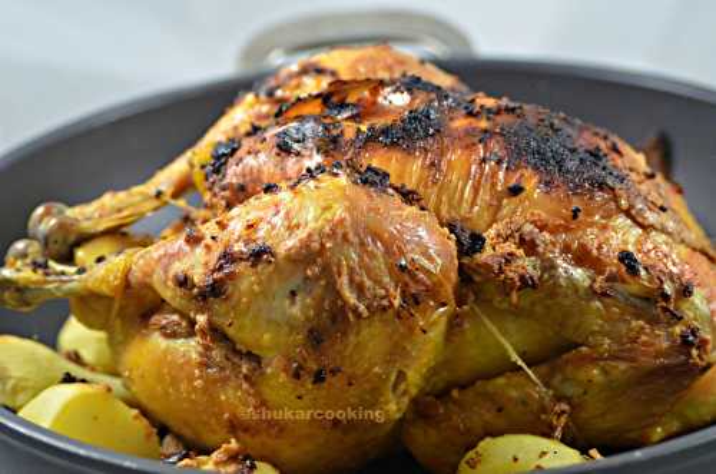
- How far away does the potato wedge located at [93, 418] sit from the point where this was shot?
- approx. 587 millimeters
